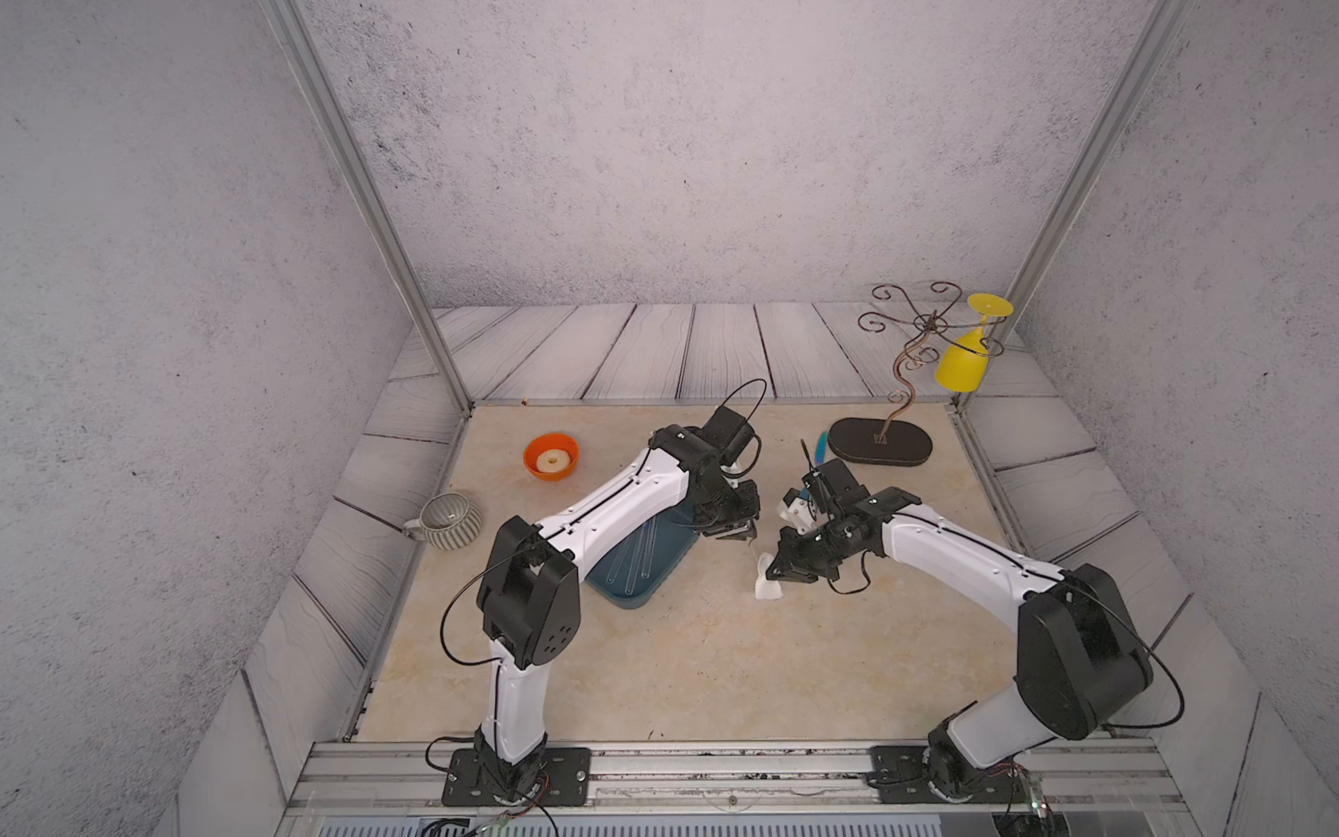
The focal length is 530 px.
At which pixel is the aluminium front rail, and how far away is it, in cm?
(732, 779), 75.6 cm
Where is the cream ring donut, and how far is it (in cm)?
(549, 460), 107.7 cm
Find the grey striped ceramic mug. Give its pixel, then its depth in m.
(437, 524), 1.008 m
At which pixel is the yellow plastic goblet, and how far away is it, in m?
(962, 366), 0.988 m
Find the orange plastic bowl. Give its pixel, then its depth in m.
(550, 456), 1.086 m
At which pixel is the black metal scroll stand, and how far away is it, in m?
(893, 442), 1.129 m
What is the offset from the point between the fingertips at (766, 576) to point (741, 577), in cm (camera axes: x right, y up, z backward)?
-2.9, -3.0, -10.5
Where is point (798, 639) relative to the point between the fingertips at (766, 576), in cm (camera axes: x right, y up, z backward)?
5.9, -11.4, -3.4
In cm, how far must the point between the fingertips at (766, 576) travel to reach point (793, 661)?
14.8
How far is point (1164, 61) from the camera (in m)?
0.740
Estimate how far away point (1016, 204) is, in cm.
92.4
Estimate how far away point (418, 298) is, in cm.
103.2
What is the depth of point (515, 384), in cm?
123.7
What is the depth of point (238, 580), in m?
0.639
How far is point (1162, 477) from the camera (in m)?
0.752
